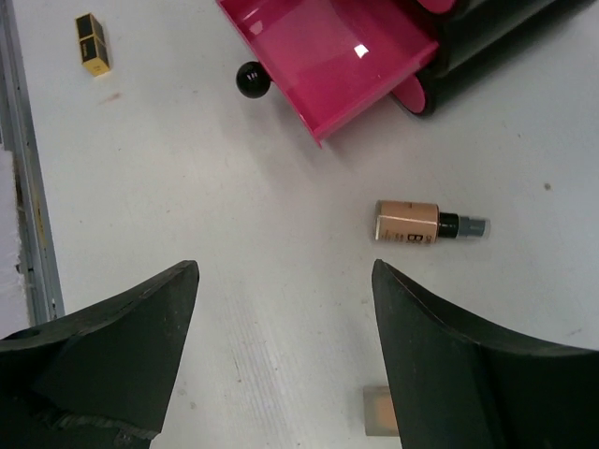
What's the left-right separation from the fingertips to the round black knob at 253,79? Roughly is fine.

left 35 mm

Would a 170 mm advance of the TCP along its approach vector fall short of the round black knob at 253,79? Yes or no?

yes

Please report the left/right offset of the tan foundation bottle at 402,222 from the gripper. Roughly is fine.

right 92 mm

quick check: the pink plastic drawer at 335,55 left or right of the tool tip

right

